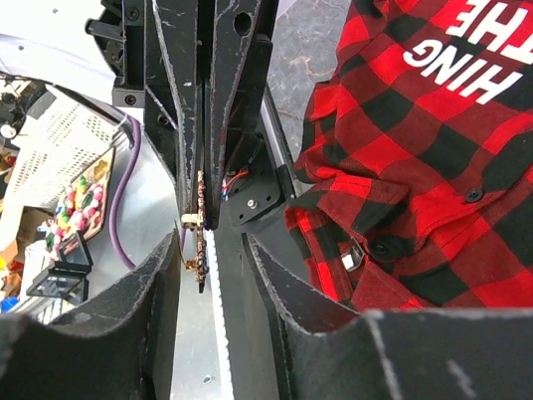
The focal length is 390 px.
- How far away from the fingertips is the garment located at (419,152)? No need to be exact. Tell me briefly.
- Something like 248 millimetres.
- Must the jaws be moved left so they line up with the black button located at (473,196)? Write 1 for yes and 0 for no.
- 0
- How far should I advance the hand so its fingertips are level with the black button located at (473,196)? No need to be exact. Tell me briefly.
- It's 94 millimetres.
